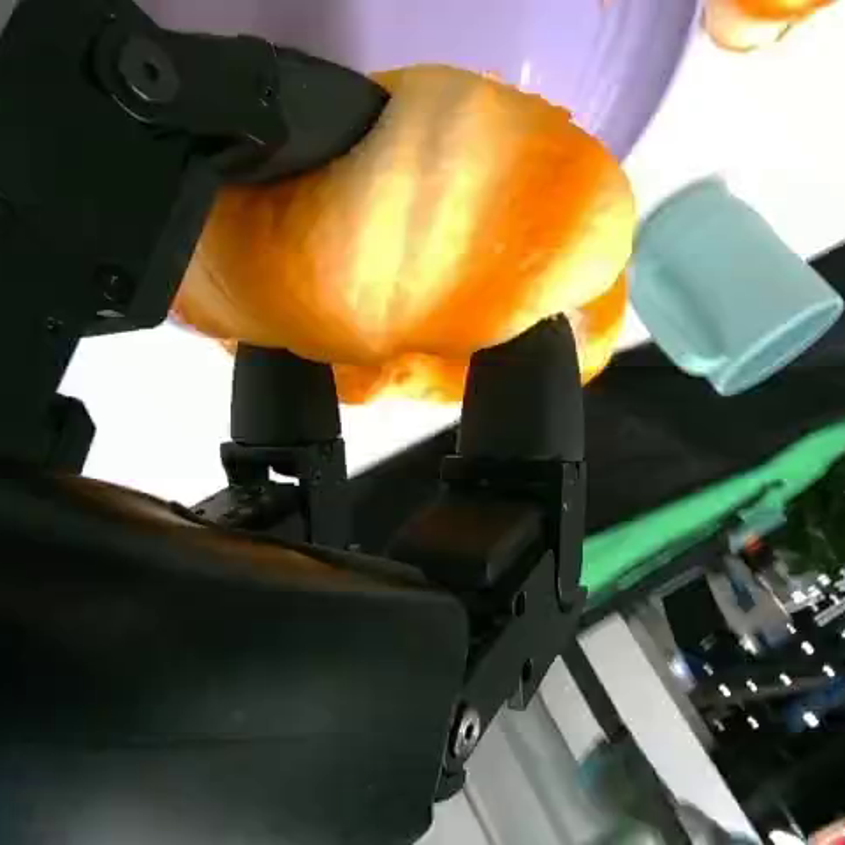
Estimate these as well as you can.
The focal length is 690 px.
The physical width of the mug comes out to 3.3 inches.
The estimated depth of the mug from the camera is 13.7 inches.
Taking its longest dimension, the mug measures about 4.6 inches.
